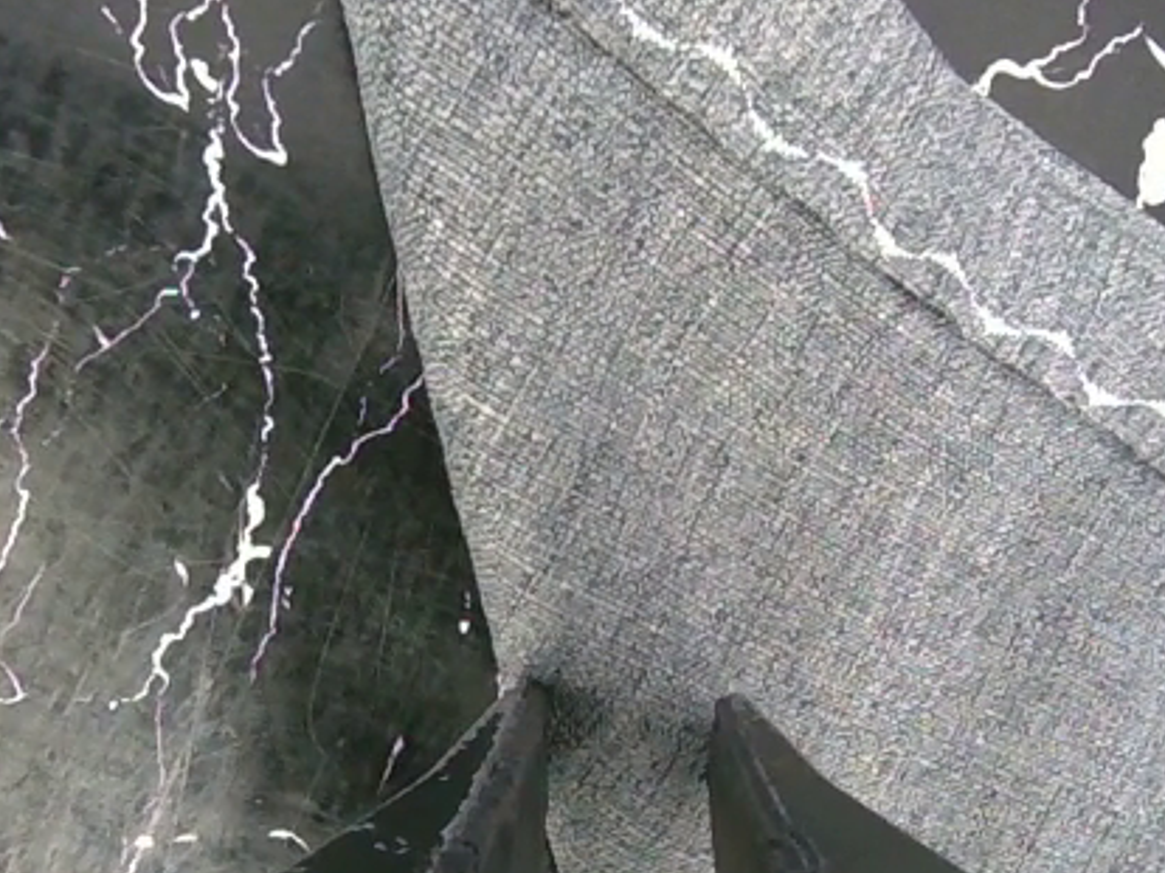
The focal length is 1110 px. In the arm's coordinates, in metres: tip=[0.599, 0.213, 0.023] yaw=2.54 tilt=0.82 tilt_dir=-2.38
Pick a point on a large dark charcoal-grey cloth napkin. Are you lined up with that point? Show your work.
Large dark charcoal-grey cloth napkin: pixel (845, 421)
Spot straight below the gripper: (607, 703)
Error right in the picture ≈ 0.034 m
Error up in the picture ≈ 0.039 m
Picture right, in the arm's axes = (cos(yaw), sin(yaw)) = (cos(2.54), sin(2.54)) = (-0.824, 0.566)
Picture up, in the arm's axes = (-sin(yaw), cos(yaw)) = (-0.566, -0.824)
Move = error right × picture right + error up × picture up = 0.034 × (-0.824, 0.566) + 0.039 × (-0.566, -0.824) = (-0.050, -0.013) m
New position = tip + move = (0.599, 0.213) + (-0.050, -0.013) = (0.549, 0.200) m
Distance to move = √((-0.050)² + (-0.013)²) = 0.052 m
Lined up (within 0.02 m)? 0.052 ≥ 0.02, so no
